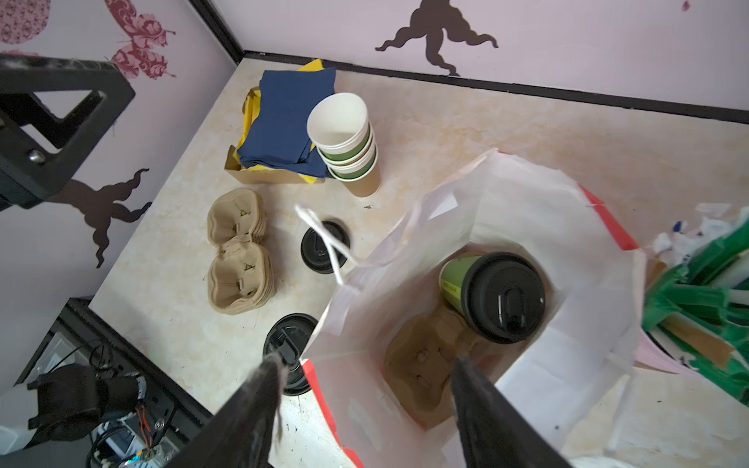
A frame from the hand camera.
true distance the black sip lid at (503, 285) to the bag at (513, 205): 0.08 m
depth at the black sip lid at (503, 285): 0.26 m
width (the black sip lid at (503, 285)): 0.08 m
